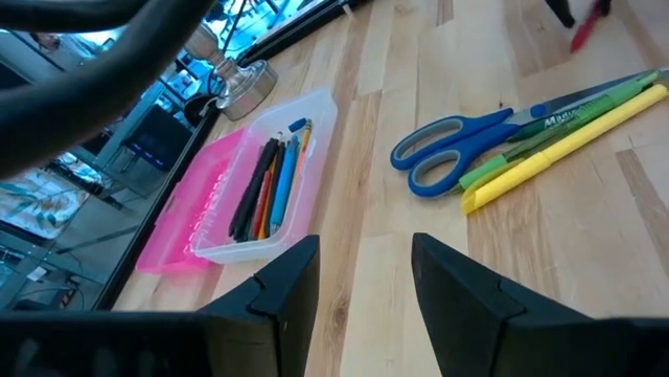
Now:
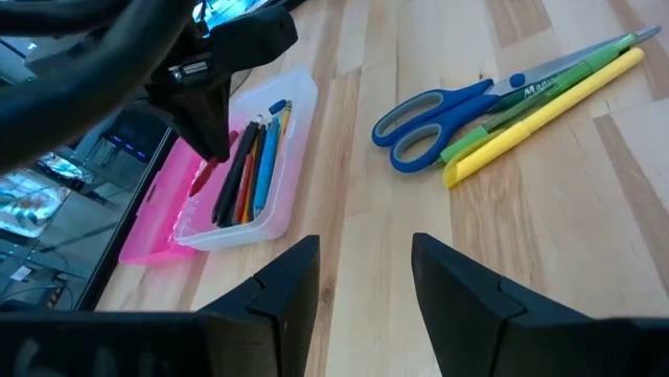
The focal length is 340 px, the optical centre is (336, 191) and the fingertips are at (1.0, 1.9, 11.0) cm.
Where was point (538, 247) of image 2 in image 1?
[557, 279]
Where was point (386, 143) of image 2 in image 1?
[404, 167]
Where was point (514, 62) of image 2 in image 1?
[535, 92]
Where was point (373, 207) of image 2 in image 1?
[389, 230]
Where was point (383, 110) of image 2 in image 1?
[401, 134]
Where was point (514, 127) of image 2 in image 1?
[534, 157]
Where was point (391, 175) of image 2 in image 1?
[408, 198]
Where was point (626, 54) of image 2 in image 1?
[649, 90]
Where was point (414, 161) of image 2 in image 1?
[432, 186]
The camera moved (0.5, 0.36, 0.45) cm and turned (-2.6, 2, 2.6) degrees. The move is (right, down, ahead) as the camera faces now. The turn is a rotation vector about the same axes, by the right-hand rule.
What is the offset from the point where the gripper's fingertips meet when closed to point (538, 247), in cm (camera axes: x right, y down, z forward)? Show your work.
Match in image 1: (557, 279)
Lens distortion: small
With the camera's turn undone = (557, 279) rotated by (2.6, -2, -2.6) degrees = (542, 252)
Parallax in y = 252 − 247 = 5 px, too small to triangulate
Depth ≈ 18.4 cm
Right of the camera = (x − centre x) × depth / focal length = (538 − 336) × 18.4 / 340 = 10.9 cm
Down from the camera = (y − centre y) × depth / focal length = (247 − 191) × 18.4 / 340 = 3.0 cm
From the fingertips = (right, down, depth) − fingertips = (10.9, 3.0, 18.4) − (1.0, 1.9, 11.0) = (9.9, 1.1, 7.4) cm
Between the fingers? no
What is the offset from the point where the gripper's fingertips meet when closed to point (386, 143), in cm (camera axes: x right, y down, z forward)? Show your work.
Match in image 1: (404, 167)
Lens distortion: small
With the camera's turn undone = (404, 167) rotated by (2.6, -2, -2.6) degrees = (391, 149)
Parallax in y = 149 − 143 = 6 px, too small to triangulate
Depth ≈ 28.5 cm
Right of the camera = (x − centre x) × depth / focal length = (386 − 336) × 28.5 / 340 = 4.2 cm
Down from the camera = (y − centre y) × depth / focal length = (143 − 191) × 28.5 / 340 = -4.0 cm
From the fingertips = (right, down, depth) − fingertips = (4.2, -4.0, 28.5) − (1.0, 1.9, 11.0) = (3.2, -5.9, 17.5) cm
Between the fingers? no
